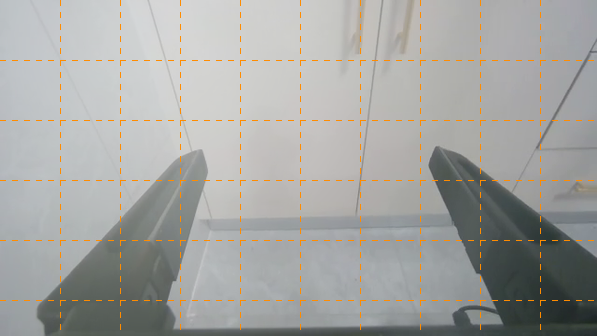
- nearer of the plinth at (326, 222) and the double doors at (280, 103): double doors
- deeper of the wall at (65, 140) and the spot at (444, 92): spot at (444, 92)
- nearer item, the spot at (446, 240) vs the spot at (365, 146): spot at (365, 146)
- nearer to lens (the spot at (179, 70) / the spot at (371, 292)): spot at (179, 70)
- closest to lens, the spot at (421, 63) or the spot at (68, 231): spot at (68, 231)
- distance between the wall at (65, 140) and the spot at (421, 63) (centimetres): 60.0
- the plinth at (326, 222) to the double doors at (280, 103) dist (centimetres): 44.2
